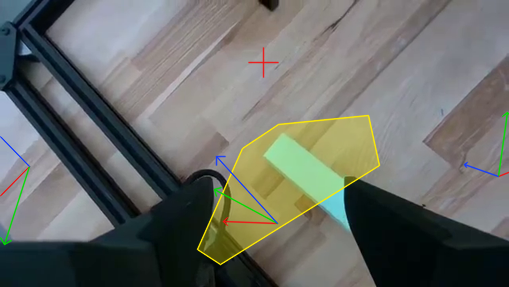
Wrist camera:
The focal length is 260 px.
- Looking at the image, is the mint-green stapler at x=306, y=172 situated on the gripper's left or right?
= right
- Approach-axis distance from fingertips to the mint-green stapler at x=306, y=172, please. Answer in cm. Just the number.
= 9.0
